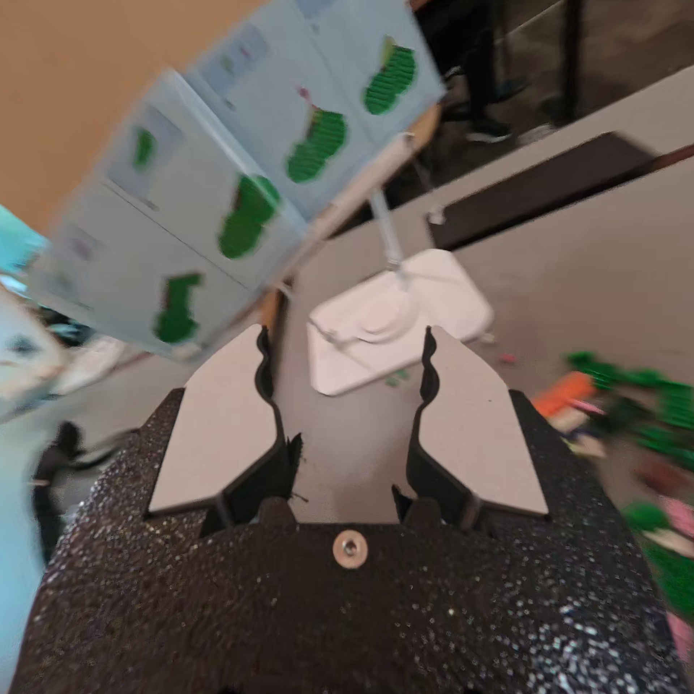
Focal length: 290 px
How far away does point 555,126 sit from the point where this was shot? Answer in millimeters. 1614 millimeters.
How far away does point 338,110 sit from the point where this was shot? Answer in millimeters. 246 millimeters.
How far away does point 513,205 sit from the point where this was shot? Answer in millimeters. 395 millimeters.
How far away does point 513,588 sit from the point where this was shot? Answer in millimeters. 45 millimeters.
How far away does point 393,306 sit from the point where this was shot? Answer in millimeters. 380 millimeters.
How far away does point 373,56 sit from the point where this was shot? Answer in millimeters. 247 millimeters.
